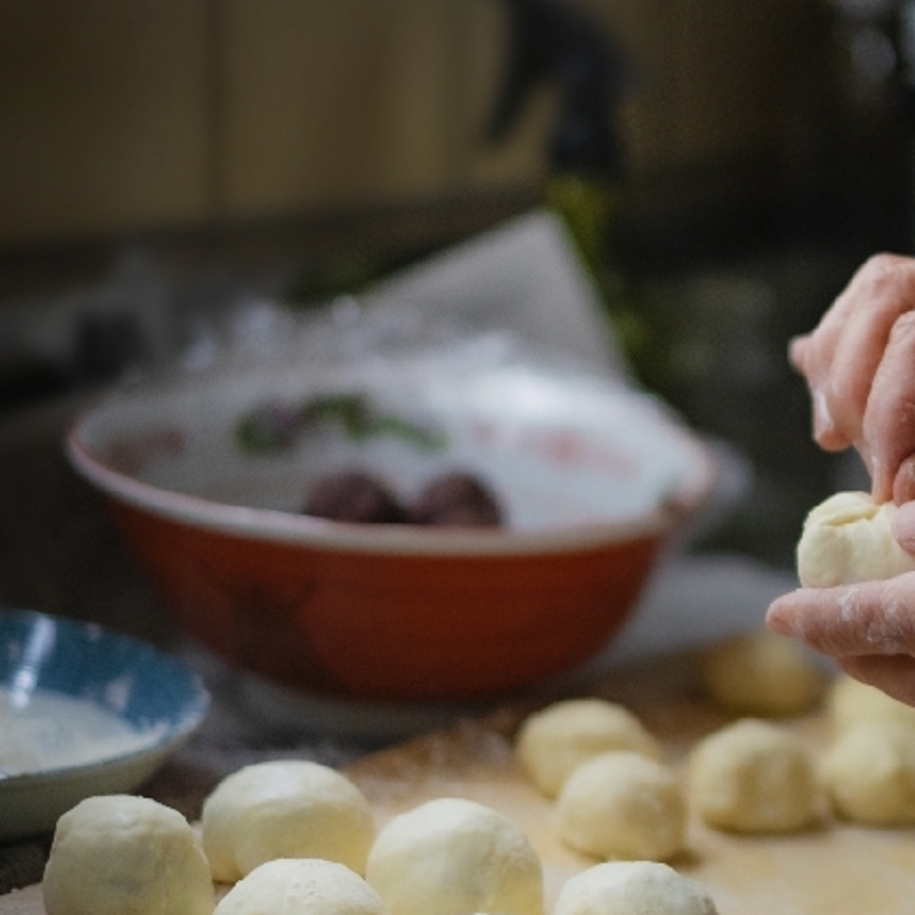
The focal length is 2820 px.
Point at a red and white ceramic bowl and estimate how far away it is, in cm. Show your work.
Pixel: (392, 578)
Endpoints: (113, 507), (684, 520)
Apparent size = sqrt((684 - 113)**2 + (520 - 507)**2) = 571 px
Actual size ~ 21.4 cm
Distance = focal length * actual size / apparent size = 2820 * 21.4 / 571 = 105.7 cm
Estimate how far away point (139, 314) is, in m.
1.262
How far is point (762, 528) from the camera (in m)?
1.329
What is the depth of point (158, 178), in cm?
127.2
